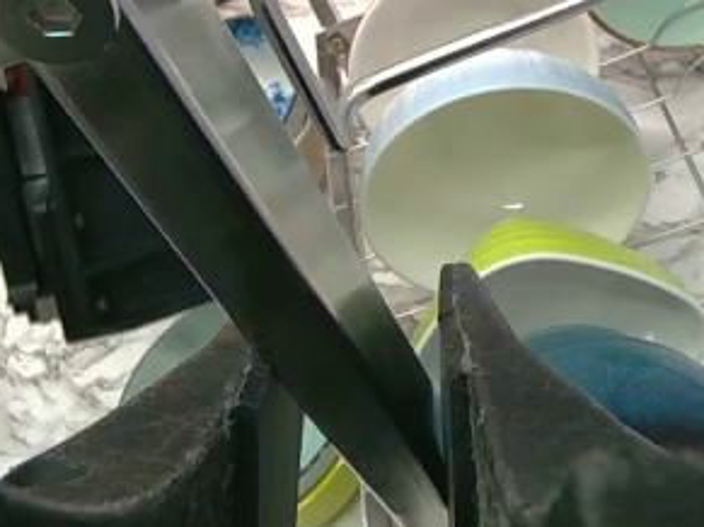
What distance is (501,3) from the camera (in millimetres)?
419

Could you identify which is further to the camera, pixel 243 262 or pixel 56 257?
pixel 56 257

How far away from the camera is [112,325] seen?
0.333 metres

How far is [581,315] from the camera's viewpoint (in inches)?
12.36

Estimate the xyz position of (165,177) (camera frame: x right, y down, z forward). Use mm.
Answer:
(-16, -8, 83)

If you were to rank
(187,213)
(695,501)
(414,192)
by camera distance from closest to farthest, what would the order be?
(695,501) < (187,213) < (414,192)

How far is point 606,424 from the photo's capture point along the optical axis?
0.085 m

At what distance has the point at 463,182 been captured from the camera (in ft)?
1.243

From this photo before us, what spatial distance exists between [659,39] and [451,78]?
18.3 cm

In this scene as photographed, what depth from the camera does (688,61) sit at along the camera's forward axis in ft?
1.684

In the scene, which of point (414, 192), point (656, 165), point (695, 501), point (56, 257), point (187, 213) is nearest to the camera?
point (695, 501)

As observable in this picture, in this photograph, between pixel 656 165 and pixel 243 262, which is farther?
pixel 656 165

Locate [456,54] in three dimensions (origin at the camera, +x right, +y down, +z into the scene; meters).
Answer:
(0.042, -0.084, 0.373)

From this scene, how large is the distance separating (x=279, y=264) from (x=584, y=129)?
29.1 cm

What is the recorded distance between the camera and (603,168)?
14.76 inches

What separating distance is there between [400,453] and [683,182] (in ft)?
1.290

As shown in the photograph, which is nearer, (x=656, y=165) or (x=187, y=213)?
(x=187, y=213)

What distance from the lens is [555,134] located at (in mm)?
367

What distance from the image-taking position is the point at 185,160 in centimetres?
8.2

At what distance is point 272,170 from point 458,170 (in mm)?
287

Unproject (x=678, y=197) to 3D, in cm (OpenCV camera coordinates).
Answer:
(16.5, -3.3, 46.6)
